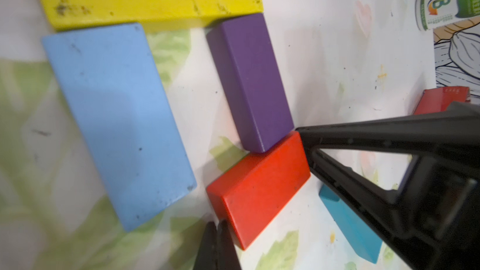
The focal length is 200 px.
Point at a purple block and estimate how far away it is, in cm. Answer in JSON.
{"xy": [239, 42], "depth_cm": 9.3}
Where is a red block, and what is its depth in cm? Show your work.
Position in the image: (251, 192)
Endpoints: (244, 158), (283, 207)
Apparent size = √((283 − 244)² + (207 − 158)²) = 63 px
Physical size ≈ 3.2 cm
Depth = focal length × physical size / apparent size = 200 × 3.2 / 63 = 10.2 cm
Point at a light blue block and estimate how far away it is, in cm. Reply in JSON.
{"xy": [102, 63], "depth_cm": 6.3}
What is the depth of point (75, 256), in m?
0.070
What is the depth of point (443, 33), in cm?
39.4
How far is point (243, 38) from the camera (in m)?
0.094
